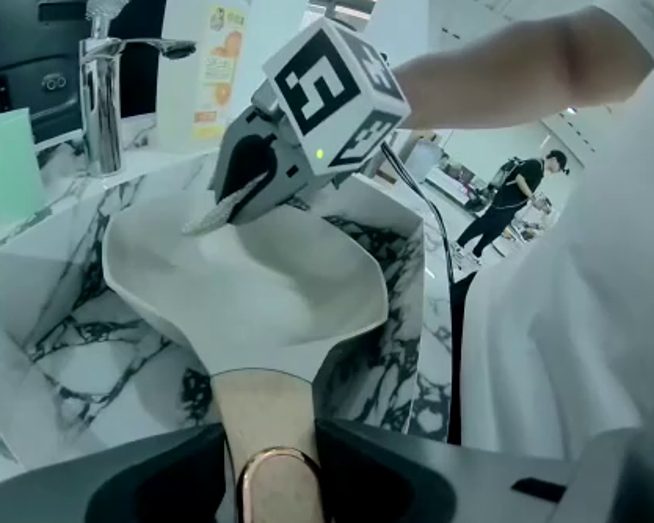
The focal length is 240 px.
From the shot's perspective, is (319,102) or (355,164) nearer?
(319,102)

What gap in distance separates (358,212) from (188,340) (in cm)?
30.5

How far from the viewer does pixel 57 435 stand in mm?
89

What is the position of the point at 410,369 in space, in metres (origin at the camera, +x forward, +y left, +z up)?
(0.140, -0.054, -0.065)

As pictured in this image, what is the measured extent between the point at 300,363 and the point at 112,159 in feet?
0.98

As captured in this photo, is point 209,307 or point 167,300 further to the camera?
point 209,307

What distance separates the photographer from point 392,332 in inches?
7.99

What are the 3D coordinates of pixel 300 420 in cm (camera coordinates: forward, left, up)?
(10.2, 1.0, -7.9)

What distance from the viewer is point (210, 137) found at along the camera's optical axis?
1.056 feet

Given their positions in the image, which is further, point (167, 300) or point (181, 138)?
point (181, 138)

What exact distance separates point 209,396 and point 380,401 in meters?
0.17

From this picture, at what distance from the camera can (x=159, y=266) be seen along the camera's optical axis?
251 mm

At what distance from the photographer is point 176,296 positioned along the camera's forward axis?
0.25m

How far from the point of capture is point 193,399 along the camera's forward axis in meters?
0.19

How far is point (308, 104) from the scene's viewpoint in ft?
0.49

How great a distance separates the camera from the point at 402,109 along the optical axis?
16.3cm

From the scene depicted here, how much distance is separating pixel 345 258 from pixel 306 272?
6.2 cm
